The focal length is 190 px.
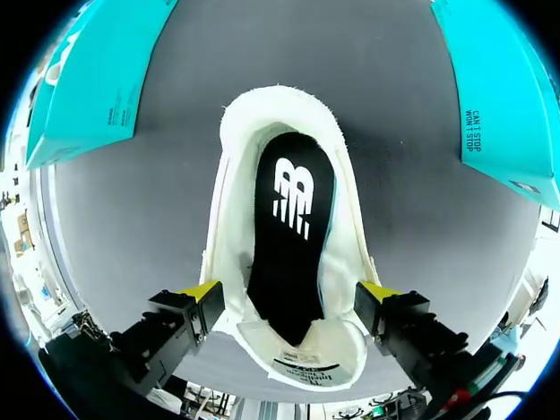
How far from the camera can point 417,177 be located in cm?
15.9

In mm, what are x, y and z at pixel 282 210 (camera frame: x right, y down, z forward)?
(2, 1, 140)

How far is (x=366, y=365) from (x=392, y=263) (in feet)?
0.826

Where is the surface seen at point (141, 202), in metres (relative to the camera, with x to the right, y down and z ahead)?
(-0.182, -0.011, 0.198)

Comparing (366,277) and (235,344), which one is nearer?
(366,277)

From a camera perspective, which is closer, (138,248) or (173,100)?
(173,100)

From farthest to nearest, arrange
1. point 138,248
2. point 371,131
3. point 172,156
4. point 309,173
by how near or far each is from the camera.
point 138,248
point 172,156
point 371,131
point 309,173

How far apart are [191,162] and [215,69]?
10.6 centimetres

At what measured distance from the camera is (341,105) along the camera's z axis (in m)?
0.151

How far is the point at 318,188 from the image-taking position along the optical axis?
0.128m

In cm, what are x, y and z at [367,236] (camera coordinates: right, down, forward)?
(9.2, 2.8, 18.1)

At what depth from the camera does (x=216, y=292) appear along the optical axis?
3.70 inches

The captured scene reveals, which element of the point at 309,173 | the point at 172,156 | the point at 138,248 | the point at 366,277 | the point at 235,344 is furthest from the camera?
the point at 235,344

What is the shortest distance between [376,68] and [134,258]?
15.94 inches

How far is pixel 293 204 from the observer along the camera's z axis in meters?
0.136

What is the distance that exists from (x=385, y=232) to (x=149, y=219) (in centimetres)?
28.4

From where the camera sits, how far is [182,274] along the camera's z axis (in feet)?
0.714

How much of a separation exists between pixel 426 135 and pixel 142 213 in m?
0.356

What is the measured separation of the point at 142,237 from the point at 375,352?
42.1 centimetres

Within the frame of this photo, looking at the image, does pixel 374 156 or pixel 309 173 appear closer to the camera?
pixel 309 173

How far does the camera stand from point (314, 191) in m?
0.129

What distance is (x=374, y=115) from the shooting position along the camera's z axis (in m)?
0.149

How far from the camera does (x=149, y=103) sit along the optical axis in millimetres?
165
